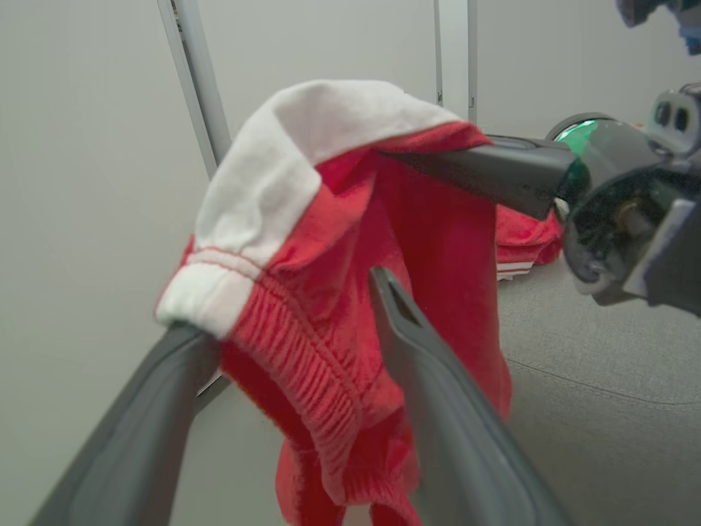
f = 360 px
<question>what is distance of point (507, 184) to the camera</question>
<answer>140 millimetres</answer>
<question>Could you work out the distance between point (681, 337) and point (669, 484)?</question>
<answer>135 millimetres</answer>
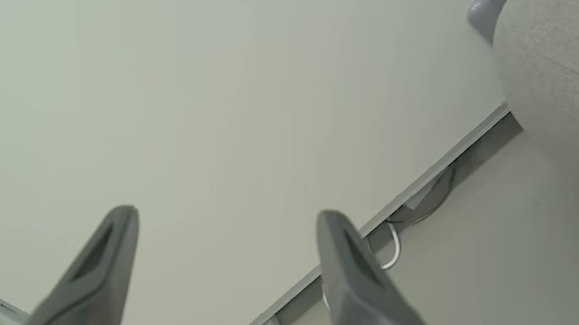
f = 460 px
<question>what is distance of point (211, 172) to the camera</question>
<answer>782 millimetres</answer>
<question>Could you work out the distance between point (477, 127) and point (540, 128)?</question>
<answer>410 millimetres</answer>
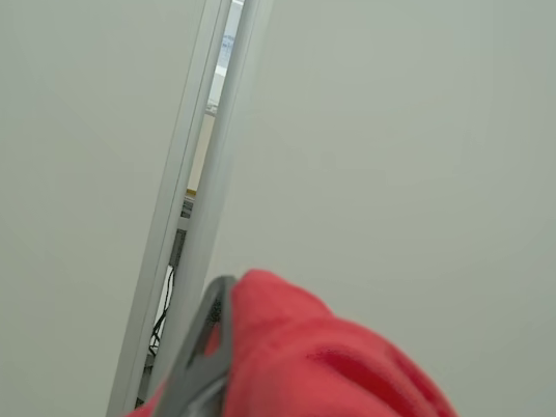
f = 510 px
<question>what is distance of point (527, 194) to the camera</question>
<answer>774 millimetres</answer>
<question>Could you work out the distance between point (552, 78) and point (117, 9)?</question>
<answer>620 millimetres</answer>
